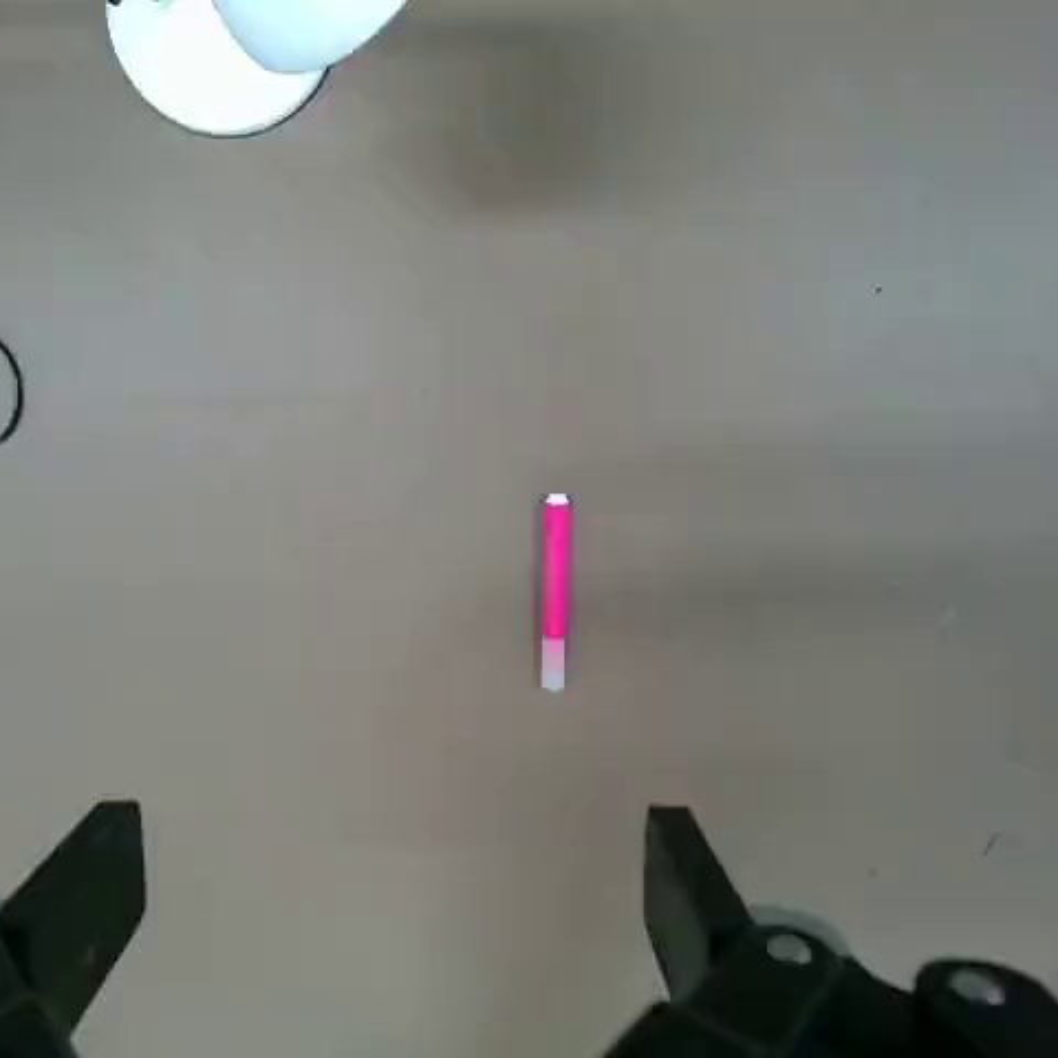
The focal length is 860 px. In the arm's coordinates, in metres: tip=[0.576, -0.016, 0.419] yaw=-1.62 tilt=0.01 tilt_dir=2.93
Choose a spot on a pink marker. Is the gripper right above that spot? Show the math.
Pink marker: pixel (556, 505)
Going straight down, the gripper lands at: (444, 530)
Gap right in the image ≈ 0.074 m
Gap up in the image ≈ 0.017 m
Image right, in the arm's axes = (cos(yaw), sin(yaw)) = (cos(-1.62), sin(-1.62)) = (-0.049, -0.999)
Image up, in the arm's axes = (-sin(yaw), cos(yaw)) = (0.999, -0.049)
Move = gap right · image right + gap up · image up = 0.074 · (-0.049, -0.999) + 0.017 · (0.999, -0.049) = (0.013, -0.075) m
Goal = tip + move = (0.576, -0.016) + (0.013, -0.075) = (0.589, -0.091) m
Length of the move = √(0.013² + (-0.075)²) = 0.076 m
Lined up (within 0.02 m)? 0.076 ≥ 0.02, so no
